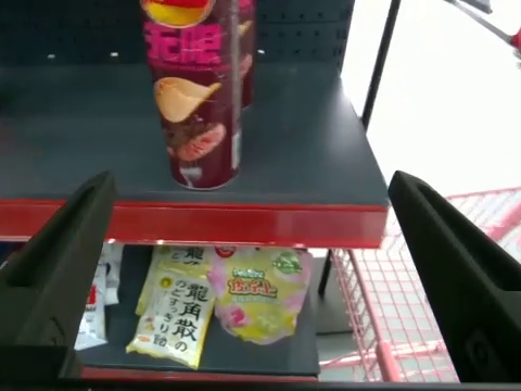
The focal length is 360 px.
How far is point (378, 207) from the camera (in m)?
0.303
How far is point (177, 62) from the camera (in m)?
0.241
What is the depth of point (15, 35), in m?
0.522
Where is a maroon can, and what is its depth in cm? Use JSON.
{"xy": [198, 98], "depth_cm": 25.6}
